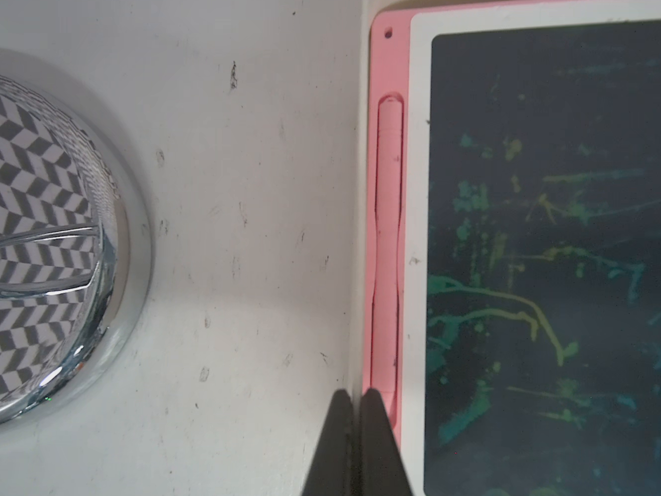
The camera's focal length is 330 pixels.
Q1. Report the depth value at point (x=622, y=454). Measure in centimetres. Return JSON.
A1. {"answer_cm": 11.2}

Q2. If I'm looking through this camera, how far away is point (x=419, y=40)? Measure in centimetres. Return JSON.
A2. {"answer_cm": 12.7}

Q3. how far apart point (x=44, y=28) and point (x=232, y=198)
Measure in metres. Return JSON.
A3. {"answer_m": 0.135}

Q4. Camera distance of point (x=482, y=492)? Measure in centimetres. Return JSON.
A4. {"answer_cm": 11.8}

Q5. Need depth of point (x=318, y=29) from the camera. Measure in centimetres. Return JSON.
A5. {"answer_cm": 17.6}

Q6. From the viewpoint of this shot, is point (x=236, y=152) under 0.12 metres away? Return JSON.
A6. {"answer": false}

